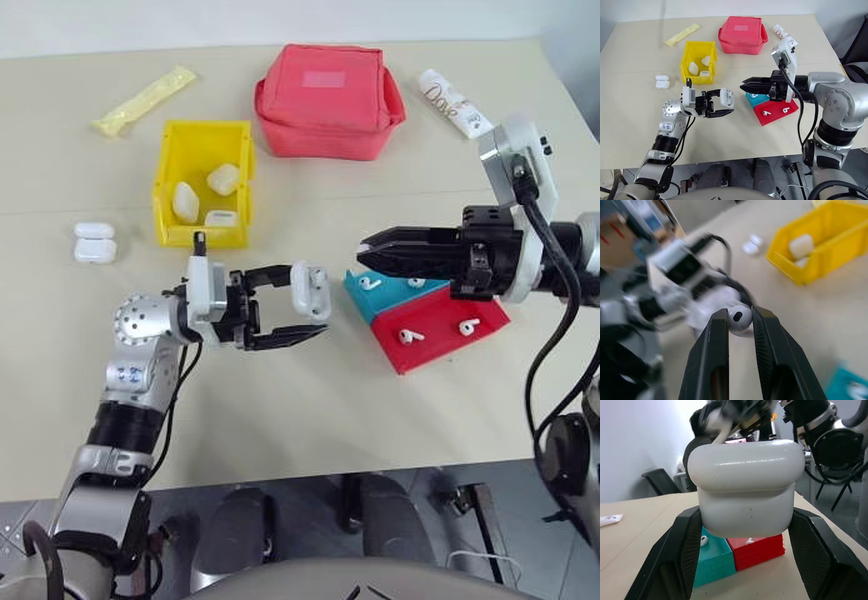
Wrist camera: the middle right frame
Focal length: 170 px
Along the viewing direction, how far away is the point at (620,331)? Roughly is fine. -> about 11 in
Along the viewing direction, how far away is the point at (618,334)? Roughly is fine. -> about 11 in
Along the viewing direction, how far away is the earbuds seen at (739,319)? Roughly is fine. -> about 4 in
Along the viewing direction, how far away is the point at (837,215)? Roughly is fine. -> about 14 in
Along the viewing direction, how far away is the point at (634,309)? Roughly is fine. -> about 12 in
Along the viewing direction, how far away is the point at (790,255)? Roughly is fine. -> about 15 in
